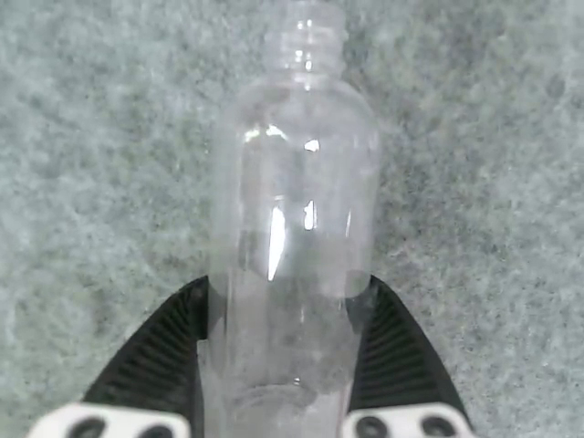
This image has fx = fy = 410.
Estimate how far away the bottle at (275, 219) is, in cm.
12.0
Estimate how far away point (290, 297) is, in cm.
11.5
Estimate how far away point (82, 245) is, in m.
0.12
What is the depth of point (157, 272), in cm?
12.2
